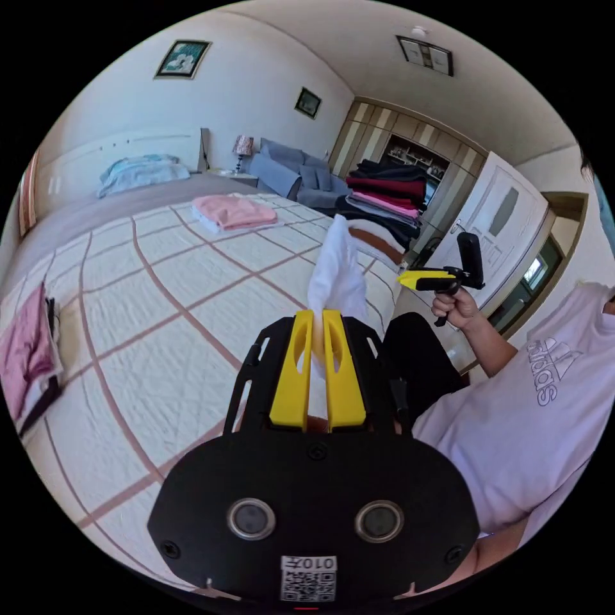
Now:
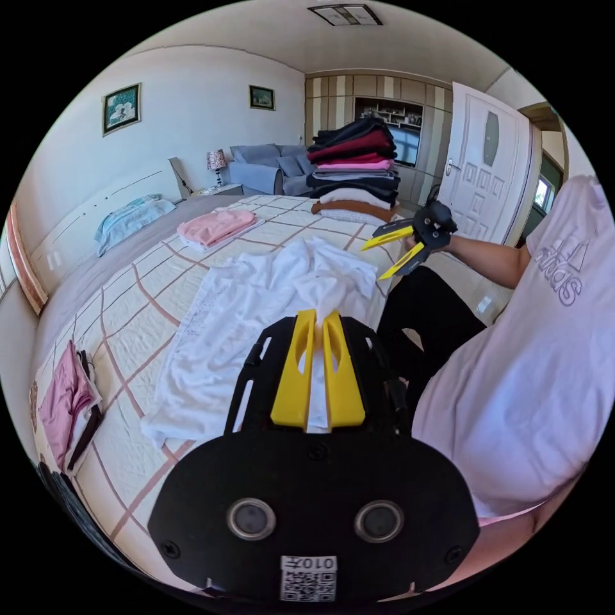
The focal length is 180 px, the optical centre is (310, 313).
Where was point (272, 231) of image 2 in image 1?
[290, 237]
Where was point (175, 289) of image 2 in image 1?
[178, 263]
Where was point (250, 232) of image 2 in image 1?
[268, 230]
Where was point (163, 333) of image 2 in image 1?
[156, 311]
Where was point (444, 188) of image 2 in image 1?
[445, 244]
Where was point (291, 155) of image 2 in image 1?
[312, 167]
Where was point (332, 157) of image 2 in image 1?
[369, 189]
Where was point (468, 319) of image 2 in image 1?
[450, 370]
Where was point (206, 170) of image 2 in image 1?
[230, 152]
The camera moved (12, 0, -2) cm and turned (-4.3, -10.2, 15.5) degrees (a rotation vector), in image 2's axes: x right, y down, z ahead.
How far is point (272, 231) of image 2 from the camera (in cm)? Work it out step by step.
In image 1: (290, 237)
Lens distortion: too large to triangulate
Depth by eye: about 74.9 cm
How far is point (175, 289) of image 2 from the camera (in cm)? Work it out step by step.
In image 1: (178, 263)
Lens distortion: too large to triangulate
Depth by eye: about 49.7 cm
